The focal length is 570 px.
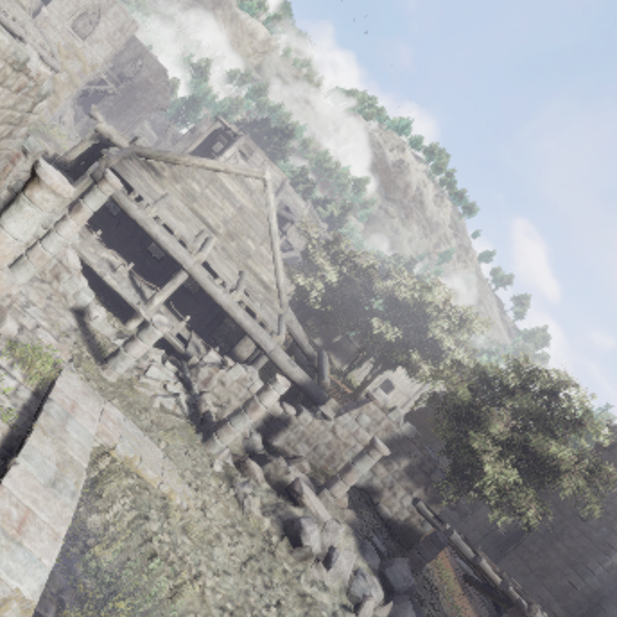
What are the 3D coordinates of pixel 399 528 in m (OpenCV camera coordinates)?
(2.83, 7.42, 20.67)

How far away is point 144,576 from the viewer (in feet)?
32.4

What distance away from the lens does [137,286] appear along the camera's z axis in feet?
66.0

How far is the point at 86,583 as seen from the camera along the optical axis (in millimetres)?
8563

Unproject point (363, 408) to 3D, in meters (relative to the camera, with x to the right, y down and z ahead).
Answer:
(1.57, 3.18, 19.33)

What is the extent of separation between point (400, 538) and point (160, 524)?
11.7 meters

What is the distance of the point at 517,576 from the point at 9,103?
2569cm

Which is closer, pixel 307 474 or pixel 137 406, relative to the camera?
pixel 137 406

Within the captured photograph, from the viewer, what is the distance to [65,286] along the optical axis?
16.2 m

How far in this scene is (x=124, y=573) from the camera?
9.53 meters

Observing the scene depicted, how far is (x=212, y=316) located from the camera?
72.2 ft

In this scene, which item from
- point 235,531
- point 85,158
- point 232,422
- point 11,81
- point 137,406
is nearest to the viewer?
point 11,81

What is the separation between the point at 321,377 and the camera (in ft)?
70.2

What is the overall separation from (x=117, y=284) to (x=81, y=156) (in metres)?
11.2

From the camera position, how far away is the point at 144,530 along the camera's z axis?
35.4ft

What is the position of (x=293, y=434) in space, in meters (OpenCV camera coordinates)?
(-0.66, 4.07, 18.98)

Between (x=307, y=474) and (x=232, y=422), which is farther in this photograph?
(x=307, y=474)

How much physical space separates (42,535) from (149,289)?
14.1m

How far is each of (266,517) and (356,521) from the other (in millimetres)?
3694

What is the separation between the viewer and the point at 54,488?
27.7ft

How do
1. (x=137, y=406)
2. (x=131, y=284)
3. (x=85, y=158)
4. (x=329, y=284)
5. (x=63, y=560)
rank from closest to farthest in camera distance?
(x=63, y=560) → (x=137, y=406) → (x=131, y=284) → (x=85, y=158) → (x=329, y=284)

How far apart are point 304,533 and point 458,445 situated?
9282 millimetres

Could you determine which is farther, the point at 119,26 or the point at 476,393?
the point at 119,26
